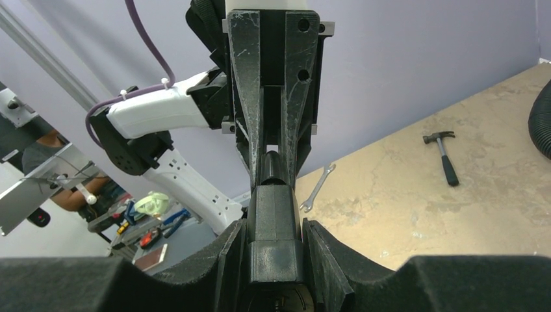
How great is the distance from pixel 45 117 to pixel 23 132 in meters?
0.29

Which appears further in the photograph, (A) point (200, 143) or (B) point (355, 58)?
(A) point (200, 143)

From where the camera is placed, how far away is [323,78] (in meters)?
0.72

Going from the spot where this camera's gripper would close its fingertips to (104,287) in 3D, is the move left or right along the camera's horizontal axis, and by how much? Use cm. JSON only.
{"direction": "left", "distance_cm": 1.8}

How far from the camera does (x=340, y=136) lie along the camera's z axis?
2.646ft

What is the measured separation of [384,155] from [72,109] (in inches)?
34.72

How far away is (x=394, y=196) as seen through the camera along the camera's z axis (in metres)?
0.61

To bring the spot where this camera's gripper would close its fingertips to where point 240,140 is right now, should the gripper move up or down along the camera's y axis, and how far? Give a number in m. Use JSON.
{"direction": "up", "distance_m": 0.049}

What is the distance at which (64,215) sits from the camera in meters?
2.54

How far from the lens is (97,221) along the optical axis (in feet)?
5.38

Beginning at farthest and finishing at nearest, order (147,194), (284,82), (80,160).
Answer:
(80,160) > (147,194) > (284,82)

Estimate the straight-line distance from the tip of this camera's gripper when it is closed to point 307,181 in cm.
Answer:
67.0

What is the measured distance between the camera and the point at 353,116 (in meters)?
0.77

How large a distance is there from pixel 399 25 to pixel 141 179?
0.94 meters

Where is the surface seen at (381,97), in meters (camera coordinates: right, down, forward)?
(0.268, -0.164, 0.745)

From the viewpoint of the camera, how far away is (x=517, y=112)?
0.60 m

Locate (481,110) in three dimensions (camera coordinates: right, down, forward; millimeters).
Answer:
(475, -114, 659)

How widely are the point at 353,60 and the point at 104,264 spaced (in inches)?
29.06

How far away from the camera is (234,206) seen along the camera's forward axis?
0.58 metres

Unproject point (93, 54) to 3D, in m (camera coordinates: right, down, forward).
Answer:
(-0.464, -0.260, 0.691)

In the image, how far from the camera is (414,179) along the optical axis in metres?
0.61

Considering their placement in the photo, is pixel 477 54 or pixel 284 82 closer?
pixel 284 82

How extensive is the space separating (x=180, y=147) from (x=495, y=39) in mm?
870

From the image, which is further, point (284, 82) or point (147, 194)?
point (147, 194)

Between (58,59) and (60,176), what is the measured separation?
26.30 inches

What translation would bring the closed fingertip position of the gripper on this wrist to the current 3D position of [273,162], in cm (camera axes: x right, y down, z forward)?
(-0.2, -3.4, 1.0)

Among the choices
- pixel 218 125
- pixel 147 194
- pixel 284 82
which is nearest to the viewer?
pixel 284 82
